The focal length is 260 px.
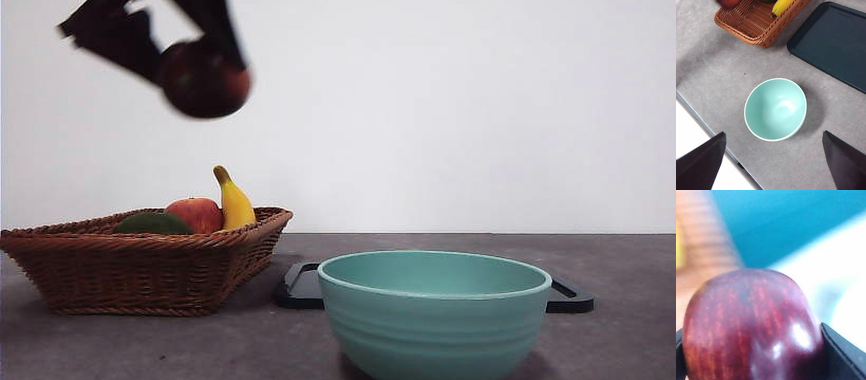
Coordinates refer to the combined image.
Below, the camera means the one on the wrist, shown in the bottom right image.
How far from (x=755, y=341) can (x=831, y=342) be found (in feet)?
0.102

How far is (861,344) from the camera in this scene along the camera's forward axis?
0.349 metres

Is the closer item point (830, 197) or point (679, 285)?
point (679, 285)

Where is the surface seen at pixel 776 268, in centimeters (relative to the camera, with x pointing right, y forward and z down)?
(0.7, 32.4, -2.0)

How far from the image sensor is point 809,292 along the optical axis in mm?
336

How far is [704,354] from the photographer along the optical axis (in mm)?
97

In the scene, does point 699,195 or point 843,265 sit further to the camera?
point 843,265

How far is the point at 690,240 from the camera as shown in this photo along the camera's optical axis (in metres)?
0.254

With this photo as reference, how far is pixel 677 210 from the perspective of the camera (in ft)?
0.793

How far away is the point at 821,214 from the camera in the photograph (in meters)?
0.358

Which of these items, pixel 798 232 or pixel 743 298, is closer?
pixel 743 298

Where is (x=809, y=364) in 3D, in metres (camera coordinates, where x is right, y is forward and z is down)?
(0.014, 0.101, 0.030)

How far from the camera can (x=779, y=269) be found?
0.326 metres

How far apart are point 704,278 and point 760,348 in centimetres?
17.3

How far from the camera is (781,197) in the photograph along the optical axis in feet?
1.114

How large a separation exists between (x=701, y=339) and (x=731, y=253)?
217 mm

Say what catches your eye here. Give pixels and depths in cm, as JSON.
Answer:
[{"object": "plum", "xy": [752, 338], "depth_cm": 9.4}]

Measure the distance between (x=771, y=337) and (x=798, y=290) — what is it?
0.033 metres
